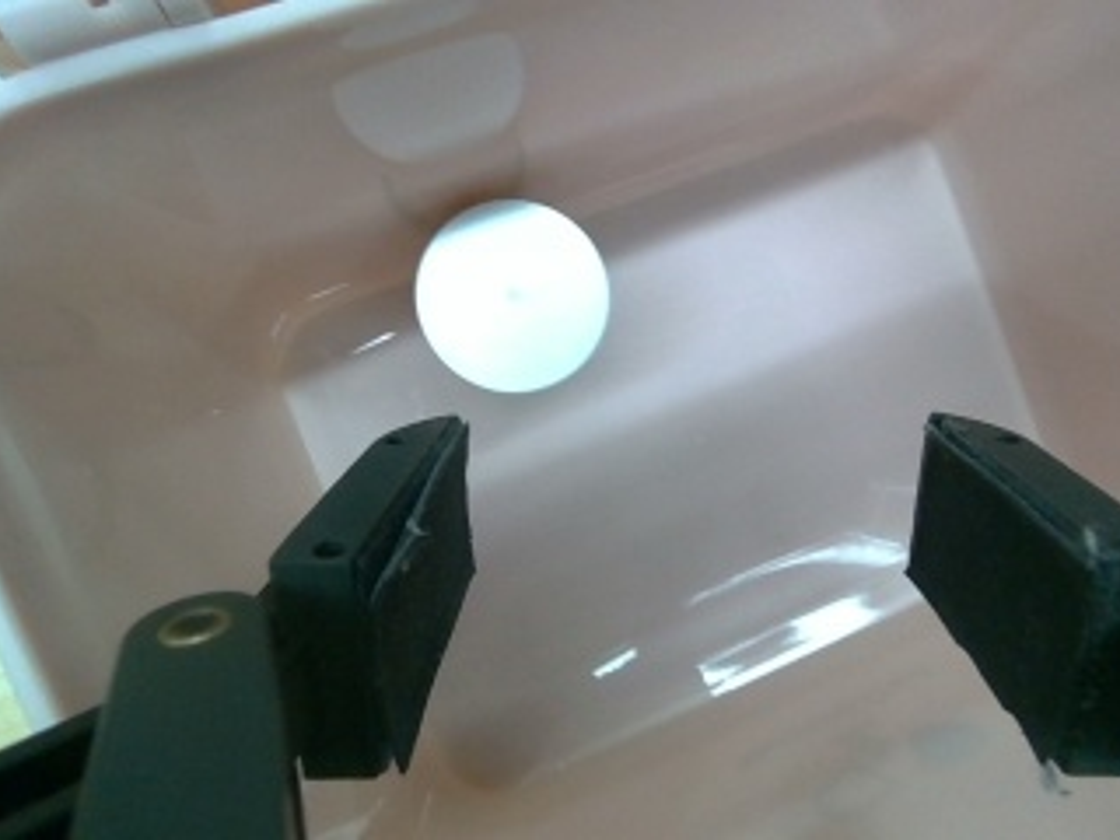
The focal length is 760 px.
1. Give me the width of the round white cap, please.
4.0 centimeters
2. Work out how far the round white cap is from the camera's viewpoint.
15.9 centimeters
